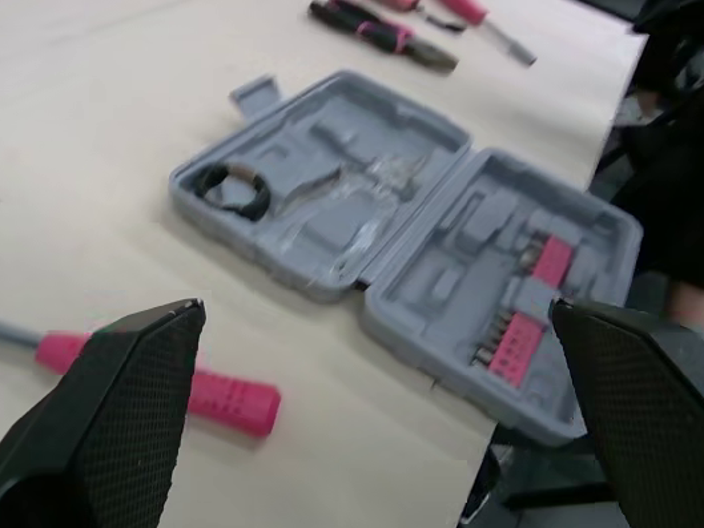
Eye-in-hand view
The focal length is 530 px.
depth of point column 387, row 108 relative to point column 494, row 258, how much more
Close to 8.6 cm.
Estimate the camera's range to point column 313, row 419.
About 23.1 cm.
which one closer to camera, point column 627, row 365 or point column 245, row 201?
It looks like point column 627, row 365 is nearer.
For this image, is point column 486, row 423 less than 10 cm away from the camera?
No.
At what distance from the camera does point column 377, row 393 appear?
Around 24.8 cm.
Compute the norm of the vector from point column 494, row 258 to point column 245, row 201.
About 15.0 cm apart.
